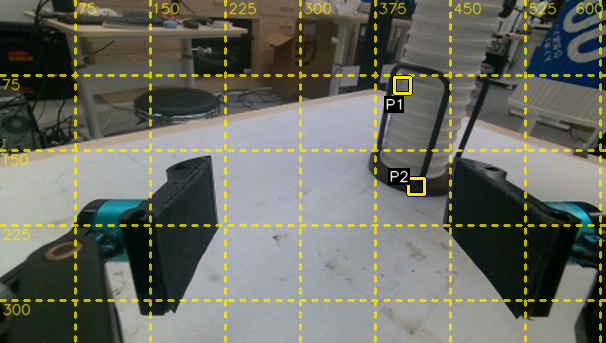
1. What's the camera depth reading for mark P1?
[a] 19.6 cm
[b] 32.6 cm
b
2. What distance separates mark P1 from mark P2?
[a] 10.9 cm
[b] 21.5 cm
a
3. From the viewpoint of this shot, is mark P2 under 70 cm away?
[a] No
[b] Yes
b
